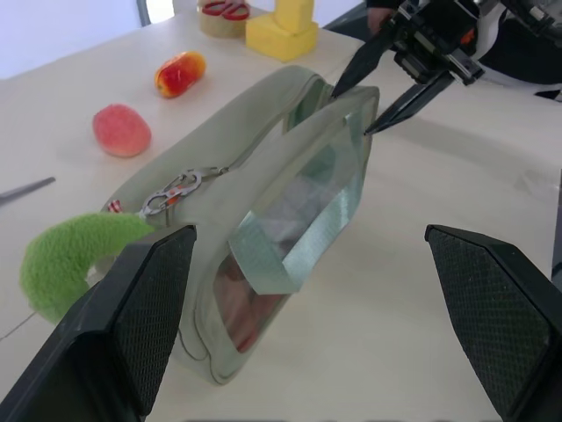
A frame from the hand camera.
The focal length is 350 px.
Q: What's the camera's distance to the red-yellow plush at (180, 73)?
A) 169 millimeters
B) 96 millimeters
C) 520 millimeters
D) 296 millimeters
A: C
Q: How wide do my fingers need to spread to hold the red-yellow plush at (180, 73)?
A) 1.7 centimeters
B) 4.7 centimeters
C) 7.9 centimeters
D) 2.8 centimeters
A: B
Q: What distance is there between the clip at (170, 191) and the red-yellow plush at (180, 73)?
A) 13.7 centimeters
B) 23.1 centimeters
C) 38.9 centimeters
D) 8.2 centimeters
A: C
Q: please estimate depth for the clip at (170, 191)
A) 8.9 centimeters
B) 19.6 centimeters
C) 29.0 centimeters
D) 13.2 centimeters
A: B
